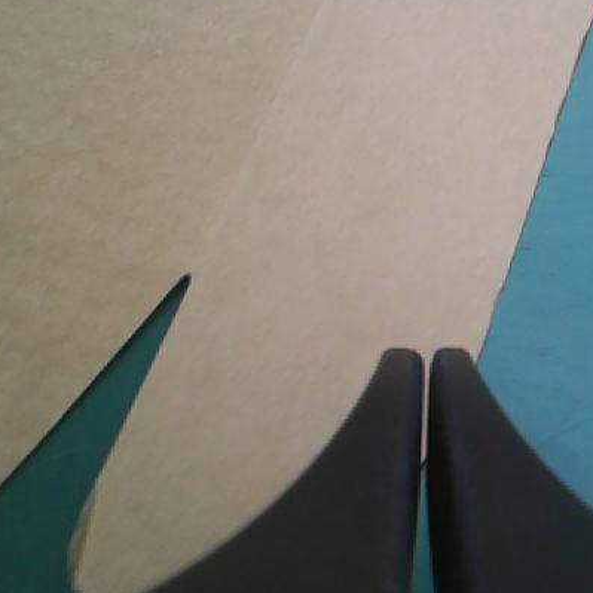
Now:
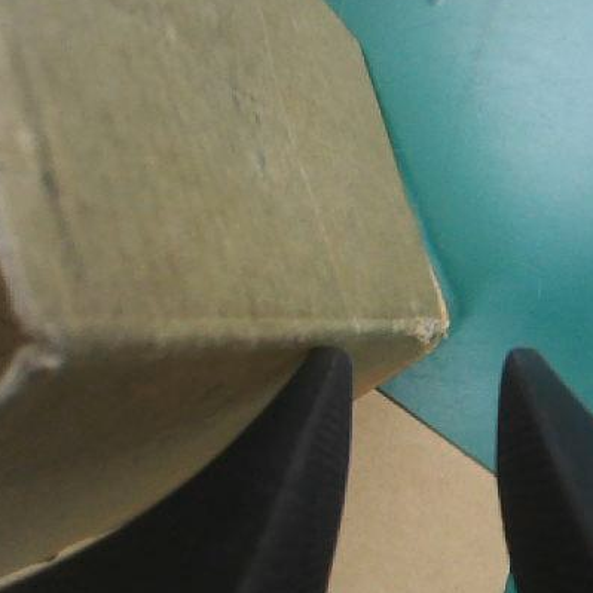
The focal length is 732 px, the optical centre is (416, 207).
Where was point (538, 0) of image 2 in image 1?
out of view
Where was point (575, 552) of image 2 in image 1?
on the gripper
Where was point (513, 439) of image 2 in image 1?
on the gripper
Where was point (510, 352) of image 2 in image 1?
on the gripper
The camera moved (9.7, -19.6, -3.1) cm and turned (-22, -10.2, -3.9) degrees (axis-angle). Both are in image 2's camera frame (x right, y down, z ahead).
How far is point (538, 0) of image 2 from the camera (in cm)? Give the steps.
Same point in image 1: out of view, so can't triangulate
Depth by eye ≈ 24.1 cm
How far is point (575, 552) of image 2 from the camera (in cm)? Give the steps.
Same point in image 1: it moves with the camera, so can't triangulate
Depth by eye ≈ 7.2 cm
